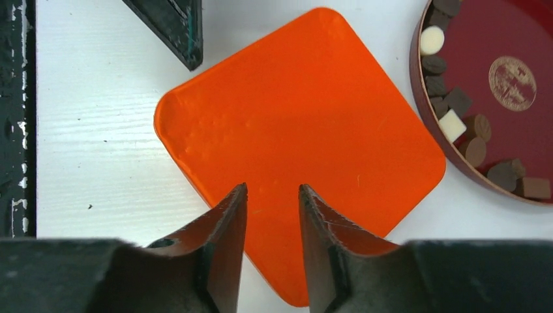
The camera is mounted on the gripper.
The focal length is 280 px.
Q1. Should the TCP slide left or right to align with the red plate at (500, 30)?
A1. right

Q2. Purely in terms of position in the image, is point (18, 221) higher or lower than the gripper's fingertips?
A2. lower

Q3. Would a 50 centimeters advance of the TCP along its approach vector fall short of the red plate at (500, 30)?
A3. no

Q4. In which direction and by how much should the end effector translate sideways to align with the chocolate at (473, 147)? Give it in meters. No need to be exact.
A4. right by 0.21 meters

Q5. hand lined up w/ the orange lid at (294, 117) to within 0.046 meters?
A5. yes

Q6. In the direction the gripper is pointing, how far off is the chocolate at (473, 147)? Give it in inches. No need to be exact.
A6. 5 inches

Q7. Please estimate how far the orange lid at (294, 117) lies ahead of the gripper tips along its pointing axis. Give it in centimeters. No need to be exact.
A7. 8 centimeters

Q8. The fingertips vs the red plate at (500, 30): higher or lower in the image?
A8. lower

